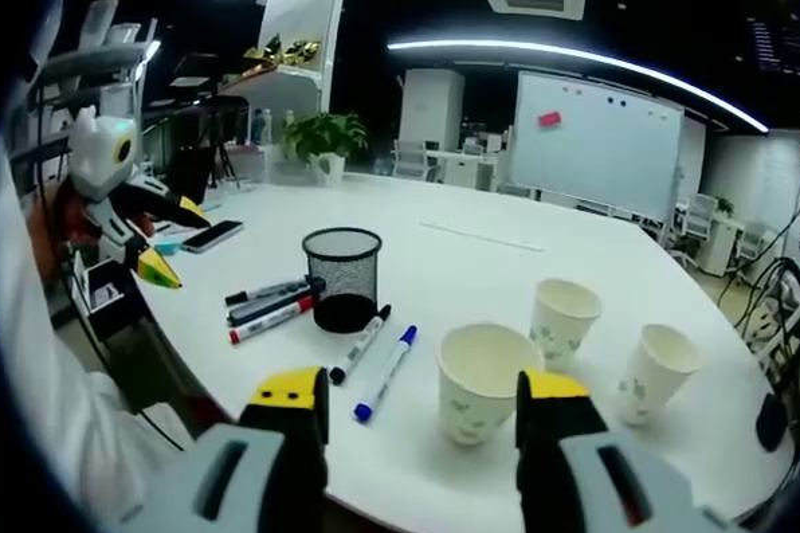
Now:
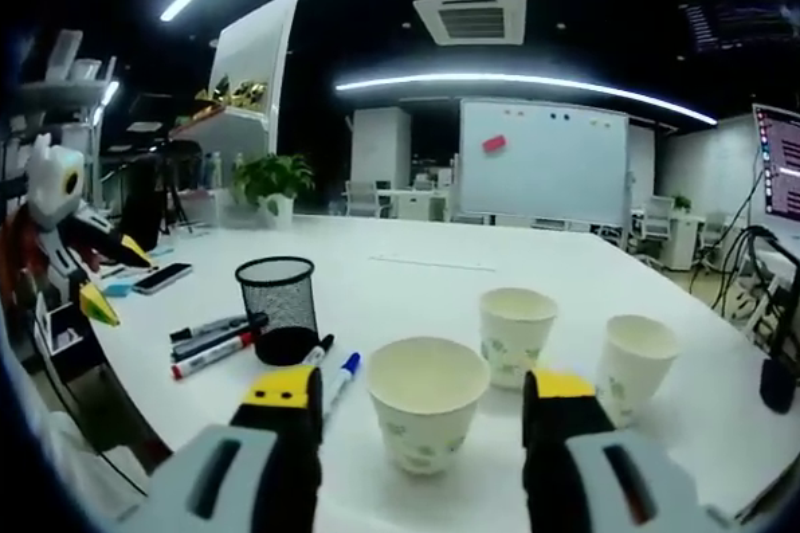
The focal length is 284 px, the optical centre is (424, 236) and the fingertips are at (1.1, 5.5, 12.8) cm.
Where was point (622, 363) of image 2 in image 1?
[647, 367]
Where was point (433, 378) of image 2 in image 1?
[490, 360]
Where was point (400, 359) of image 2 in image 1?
[466, 340]
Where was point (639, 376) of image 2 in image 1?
[659, 383]
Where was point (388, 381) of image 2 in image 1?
[453, 361]
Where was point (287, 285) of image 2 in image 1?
[356, 260]
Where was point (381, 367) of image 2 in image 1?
[450, 346]
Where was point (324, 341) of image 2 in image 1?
[382, 311]
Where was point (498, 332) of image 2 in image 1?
[548, 321]
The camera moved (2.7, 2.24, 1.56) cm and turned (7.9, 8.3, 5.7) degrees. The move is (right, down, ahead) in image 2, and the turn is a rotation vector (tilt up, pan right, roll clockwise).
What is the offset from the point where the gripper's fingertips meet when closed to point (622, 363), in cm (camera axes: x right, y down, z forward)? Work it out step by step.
Match in image 1: (647, 367)
Lens distortion: too large to triangulate
Depth by eye ~ 15.3 cm
Right of the camera ~ 14.3 cm
Down from the camera ~ 9.2 cm
From the fingertips = (right, down, depth) - fingertips = (14.3, 9.2, 15.3) - (1.1, 5.5, 12.8) = (13.2, 3.7, 2.5) cm
Between the fingers? no
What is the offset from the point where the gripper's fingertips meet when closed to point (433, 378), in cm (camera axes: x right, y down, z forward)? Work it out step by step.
Match in image 1: (490, 360)
Lens distortion: too large to triangulate
Depth by eye ~ 17.6 cm
Right of the camera ~ 0.6 cm
Down from the camera ~ 9.7 cm
From the fingertips = (right, down, depth) - fingertips = (0.6, 9.7, 17.6) - (1.1, 5.5, 12.8) = (-0.5, 4.2, 4.8) cm
Between the fingers? no
